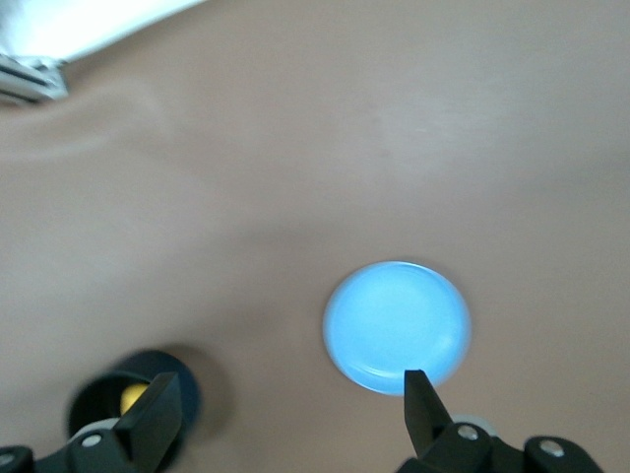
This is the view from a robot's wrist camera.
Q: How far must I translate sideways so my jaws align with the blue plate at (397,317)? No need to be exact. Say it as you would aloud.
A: right by one hundred thirty-three millimetres
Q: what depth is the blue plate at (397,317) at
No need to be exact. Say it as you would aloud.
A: five hundred sixty-five millimetres
